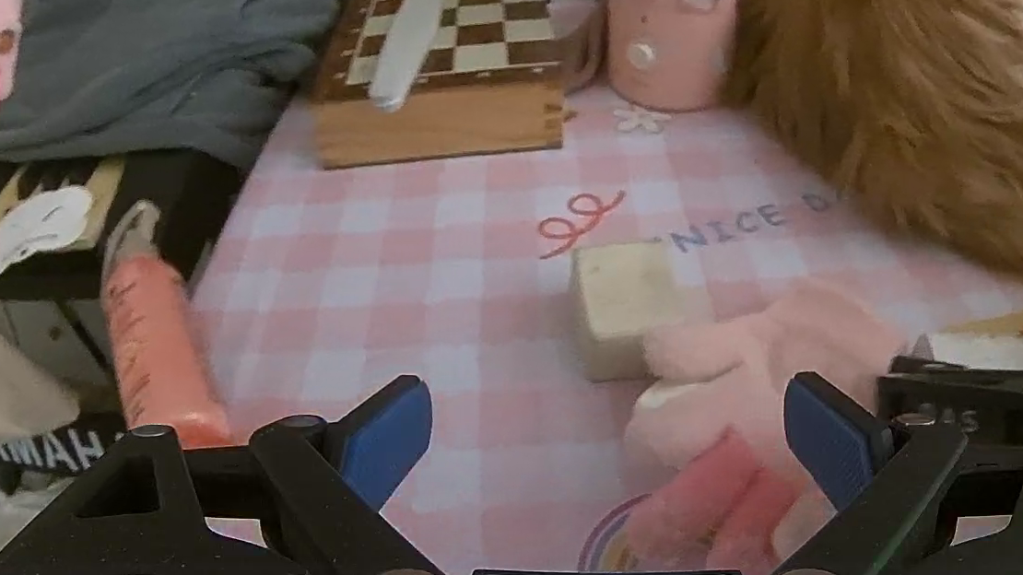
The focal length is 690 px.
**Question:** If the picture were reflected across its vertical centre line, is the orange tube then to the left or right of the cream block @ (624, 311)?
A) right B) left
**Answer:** A)

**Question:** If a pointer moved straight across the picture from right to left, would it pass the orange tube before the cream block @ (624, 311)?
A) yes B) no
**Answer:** B)

